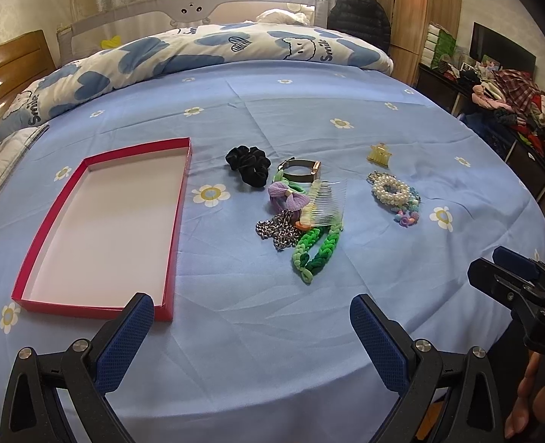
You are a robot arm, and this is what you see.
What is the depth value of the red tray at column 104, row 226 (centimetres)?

24.2 centimetres

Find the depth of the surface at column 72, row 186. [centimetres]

27.7 centimetres

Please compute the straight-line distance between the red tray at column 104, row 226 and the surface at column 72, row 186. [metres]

0.134 metres

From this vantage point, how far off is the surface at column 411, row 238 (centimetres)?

25.5 centimetres

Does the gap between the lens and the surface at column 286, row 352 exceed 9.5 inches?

Nope

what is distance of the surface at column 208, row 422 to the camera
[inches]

4.7 inches

